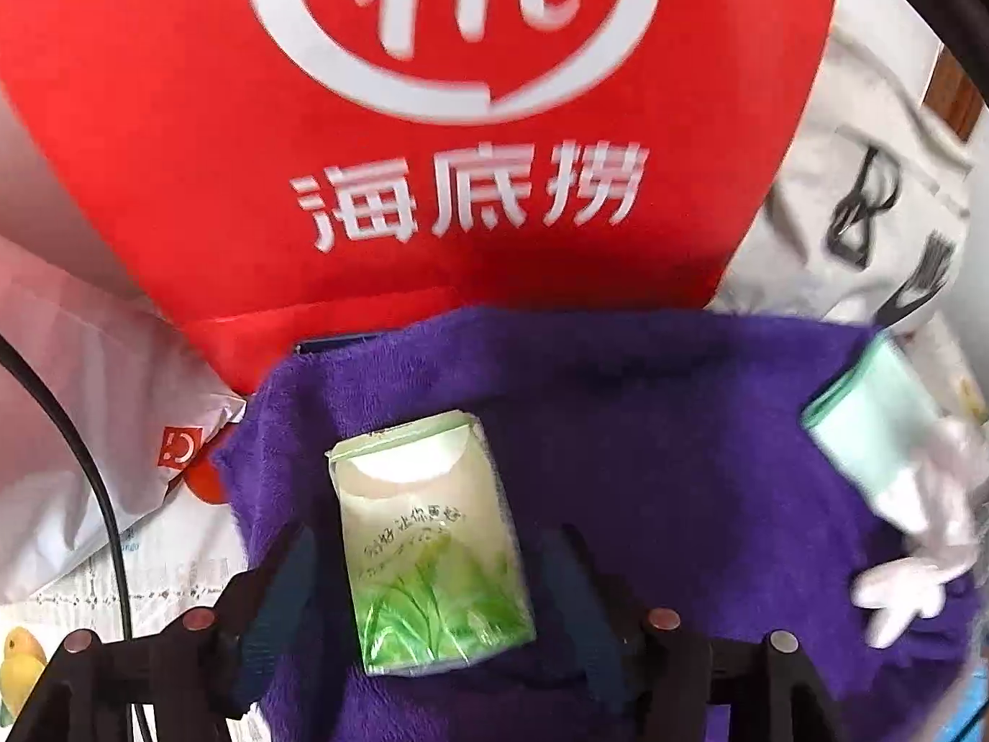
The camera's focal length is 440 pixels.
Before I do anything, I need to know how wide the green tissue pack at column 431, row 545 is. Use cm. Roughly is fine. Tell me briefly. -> I'd estimate 5 cm.
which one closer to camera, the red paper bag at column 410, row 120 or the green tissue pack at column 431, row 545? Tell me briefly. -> The red paper bag sits closer.
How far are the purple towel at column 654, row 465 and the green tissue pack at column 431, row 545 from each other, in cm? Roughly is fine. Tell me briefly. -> ~10 cm
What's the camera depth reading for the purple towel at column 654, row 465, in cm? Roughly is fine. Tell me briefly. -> 16 cm or so.
